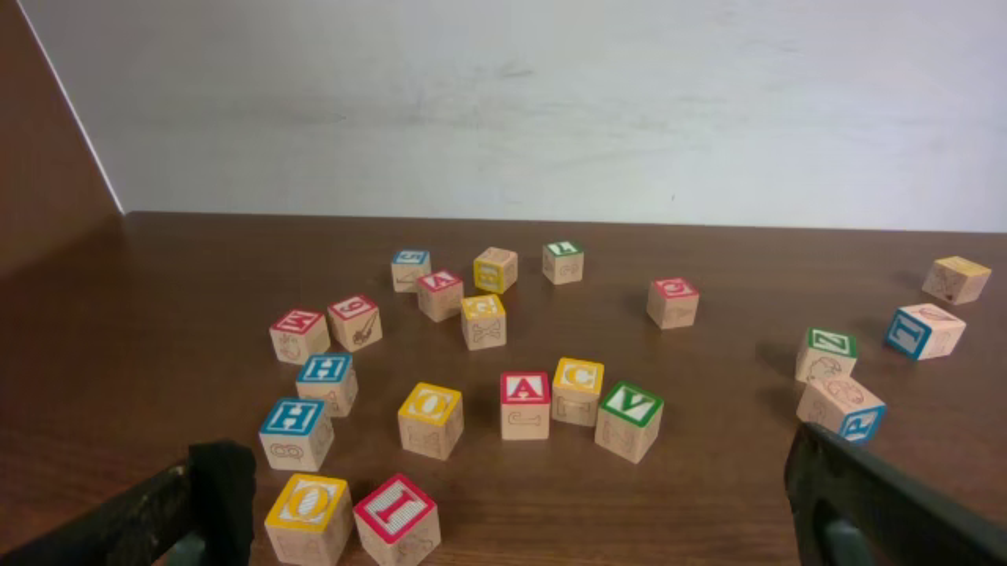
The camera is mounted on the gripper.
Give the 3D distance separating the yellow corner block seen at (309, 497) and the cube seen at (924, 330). Around 43.5 cm
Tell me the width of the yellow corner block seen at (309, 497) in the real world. Around 3.1 cm
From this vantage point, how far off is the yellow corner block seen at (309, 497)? Around 25.3 cm
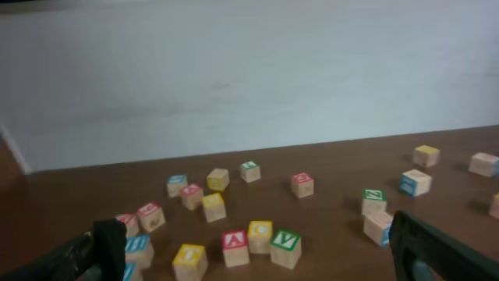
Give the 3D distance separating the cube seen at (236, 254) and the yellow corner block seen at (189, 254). Around 5.8 cm
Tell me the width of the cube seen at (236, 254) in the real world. Around 3.1 cm
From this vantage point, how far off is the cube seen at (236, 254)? Around 32.0 cm
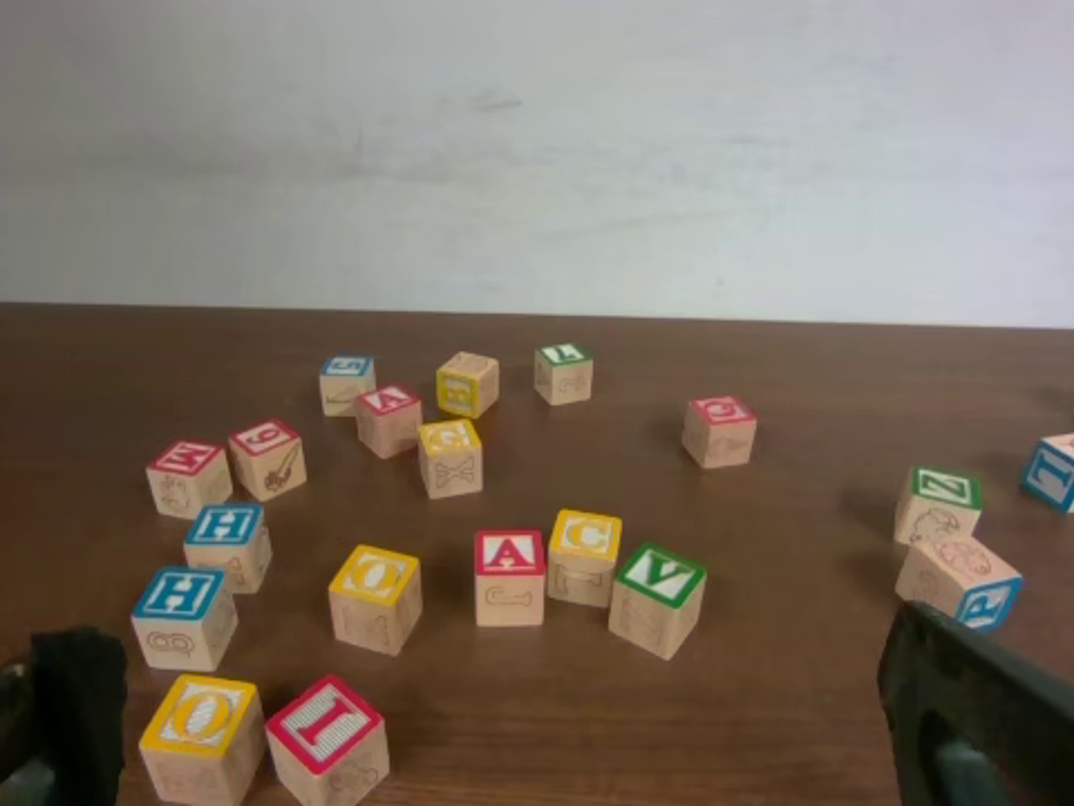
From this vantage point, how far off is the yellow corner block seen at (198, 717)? Around 25.0 cm
